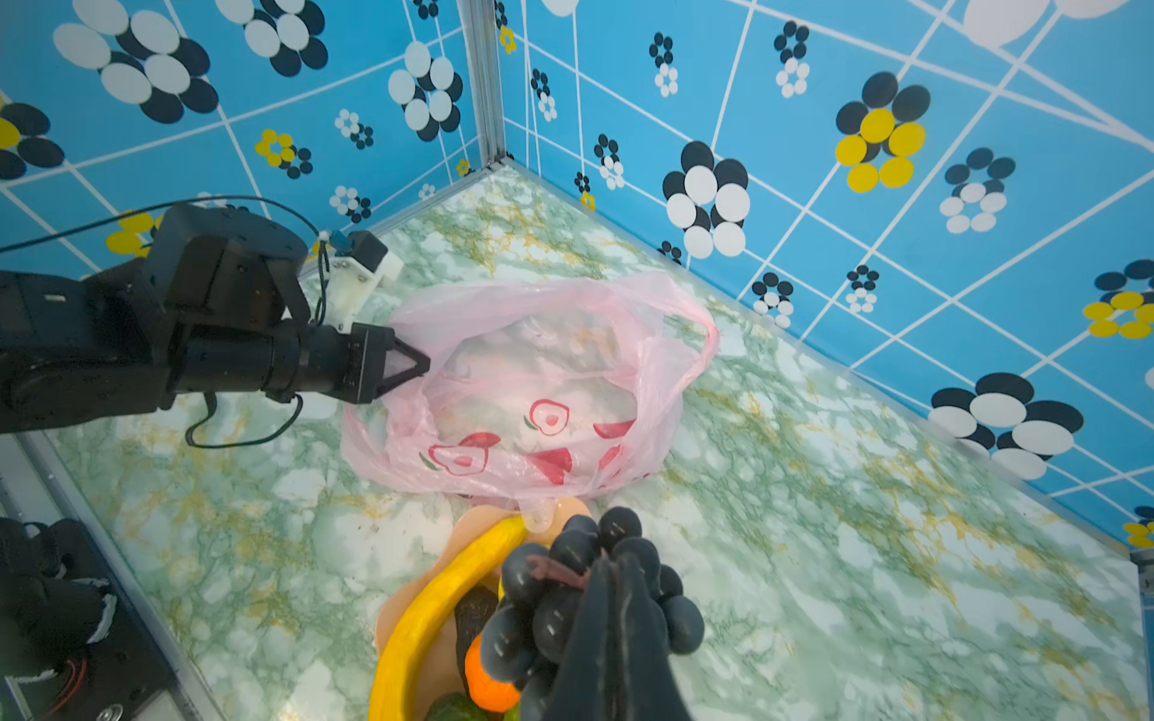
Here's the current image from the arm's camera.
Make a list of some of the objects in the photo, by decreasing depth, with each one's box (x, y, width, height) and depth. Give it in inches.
pink plastic bag: [342, 272, 377, 238], 21.0 in
yellow banana: [368, 517, 159, 204], 12.1 in
orange fruit: [465, 634, 56, 79], 11.6 in

